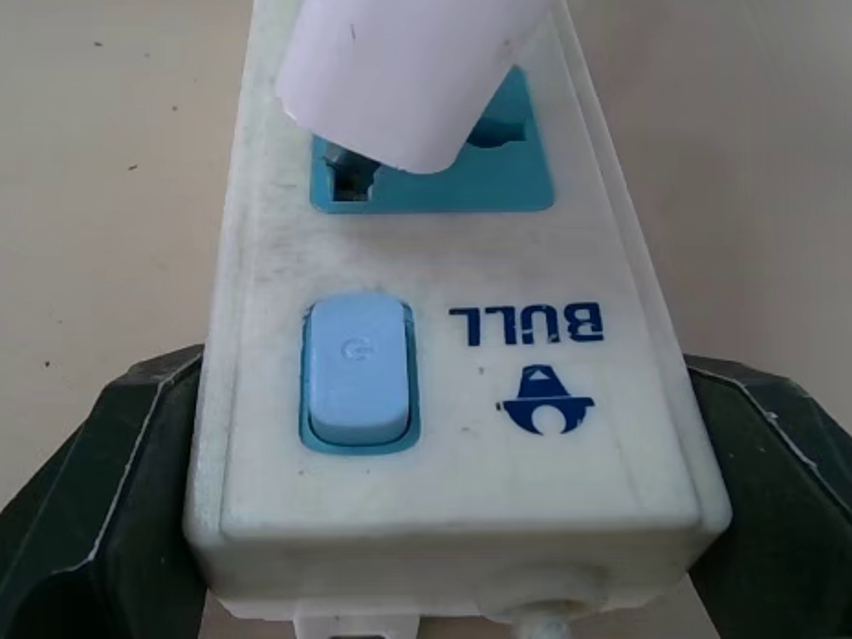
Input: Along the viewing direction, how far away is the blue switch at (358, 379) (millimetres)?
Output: Close to 77 millimetres.
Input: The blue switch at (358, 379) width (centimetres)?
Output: It's about 1.1 centimetres across.
